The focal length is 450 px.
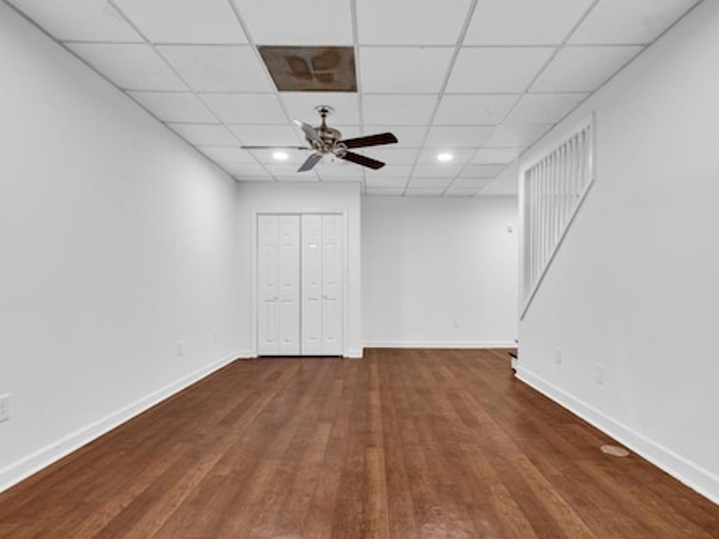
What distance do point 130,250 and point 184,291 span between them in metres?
1.10

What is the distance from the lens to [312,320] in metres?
6.64

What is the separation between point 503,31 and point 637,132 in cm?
113

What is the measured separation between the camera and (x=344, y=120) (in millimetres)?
4083

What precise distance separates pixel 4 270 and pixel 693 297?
3669 mm

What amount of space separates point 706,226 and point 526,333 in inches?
109

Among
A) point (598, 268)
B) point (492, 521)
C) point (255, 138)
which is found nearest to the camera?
point (492, 521)

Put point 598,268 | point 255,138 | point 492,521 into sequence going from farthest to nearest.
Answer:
point 255,138, point 598,268, point 492,521

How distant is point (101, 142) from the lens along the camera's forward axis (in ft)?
10.8

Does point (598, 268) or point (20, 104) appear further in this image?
point (598, 268)

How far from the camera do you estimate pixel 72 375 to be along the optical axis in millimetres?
2931

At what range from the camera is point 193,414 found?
3677mm

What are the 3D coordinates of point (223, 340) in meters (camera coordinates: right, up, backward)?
(-1.77, -0.93, -5.89)

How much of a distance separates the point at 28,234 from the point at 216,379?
2884 millimetres

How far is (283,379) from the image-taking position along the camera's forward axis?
5.06 metres

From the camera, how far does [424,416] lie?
142 inches

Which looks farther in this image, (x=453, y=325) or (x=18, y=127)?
(x=453, y=325)

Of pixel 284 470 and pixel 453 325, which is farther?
pixel 453 325

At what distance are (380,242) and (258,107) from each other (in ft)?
13.5

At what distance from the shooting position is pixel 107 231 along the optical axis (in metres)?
3.34

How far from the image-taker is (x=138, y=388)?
3743 mm

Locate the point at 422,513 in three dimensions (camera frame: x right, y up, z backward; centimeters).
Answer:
(29, -113, -203)

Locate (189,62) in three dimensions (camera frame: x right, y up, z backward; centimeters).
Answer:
(-113, 138, -307)
